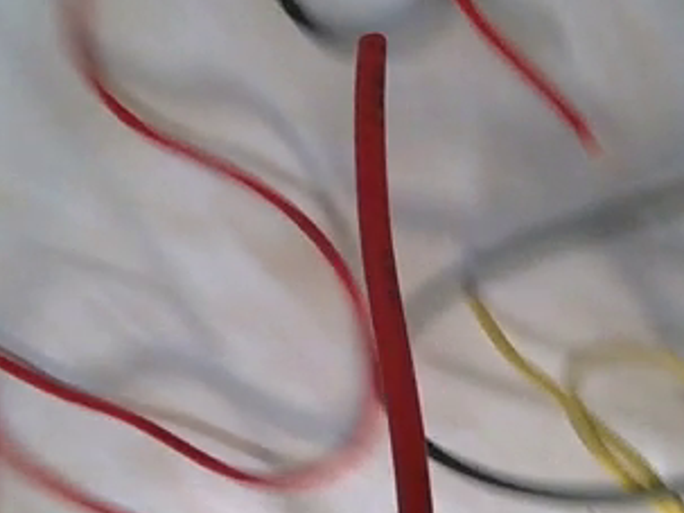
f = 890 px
Tell me how far into the scene point (x=646, y=489) sits, measured from the camera. A rough figure will do.
=> Estimated at 7 in.
Give me the depth of point (x=285, y=360). A rough figure will do.
=> It's 9 in away.
Which sits in front relative to the camera, point (x=95, y=71) or point (x=621, y=10)?
=> Point (x=621, y=10), I think.
I need the actual distance from point (x=549, y=55) to point (x=1, y=53), not the on-screen one. A rough figure will do.
=> Roughly 6 in in a straight line.
Give me the depth of point (x=549, y=55). A rough figure will do.
=> Around 8 in.
How far away does point (x=466, y=324) sit from the point where this was shot? A rough figure will do.
=> About 8 in from the camera.
Find the distance between point (x=95, y=71) and point (x=646, y=489). A rough figure will do.
=> It comes to 7 in.
